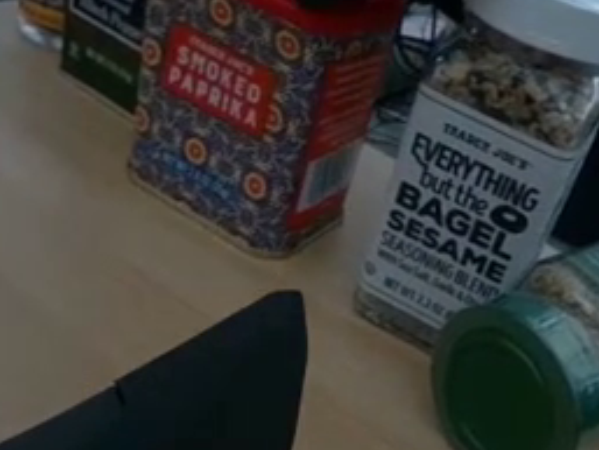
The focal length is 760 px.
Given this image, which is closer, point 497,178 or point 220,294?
point 497,178

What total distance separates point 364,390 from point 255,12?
0.103 meters

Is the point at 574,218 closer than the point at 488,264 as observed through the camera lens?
No

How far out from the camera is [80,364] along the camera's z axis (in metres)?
0.190

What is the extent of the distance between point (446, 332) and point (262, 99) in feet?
0.269

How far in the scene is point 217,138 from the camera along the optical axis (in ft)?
0.753

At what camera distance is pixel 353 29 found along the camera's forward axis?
198 mm

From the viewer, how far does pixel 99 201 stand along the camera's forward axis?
0.800 ft

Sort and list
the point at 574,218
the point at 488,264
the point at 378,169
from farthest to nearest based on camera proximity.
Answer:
the point at 574,218 > the point at 378,169 > the point at 488,264

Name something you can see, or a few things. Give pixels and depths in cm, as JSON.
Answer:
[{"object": "toppled green jar", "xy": [588, 357], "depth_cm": 16.5}]

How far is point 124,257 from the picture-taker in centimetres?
22.5

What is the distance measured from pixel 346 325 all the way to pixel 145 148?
88 millimetres

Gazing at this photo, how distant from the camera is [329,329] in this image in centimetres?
21.5

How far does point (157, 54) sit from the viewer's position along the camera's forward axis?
234mm

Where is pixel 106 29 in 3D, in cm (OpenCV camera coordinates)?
(-6.5, -6.8, 27.5)

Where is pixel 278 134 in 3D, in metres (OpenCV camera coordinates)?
(-0.005, -0.026, 0.216)

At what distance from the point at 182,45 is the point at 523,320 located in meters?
0.125

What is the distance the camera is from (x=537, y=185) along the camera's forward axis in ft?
0.591
